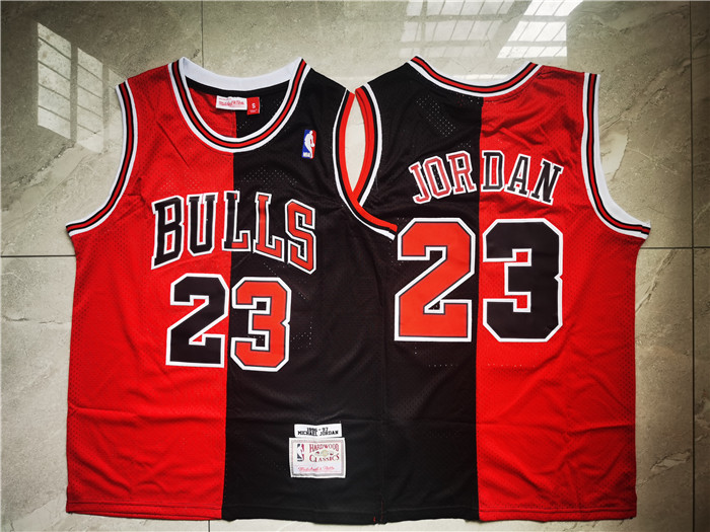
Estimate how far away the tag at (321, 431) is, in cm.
90.8
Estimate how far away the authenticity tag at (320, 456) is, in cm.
90.8
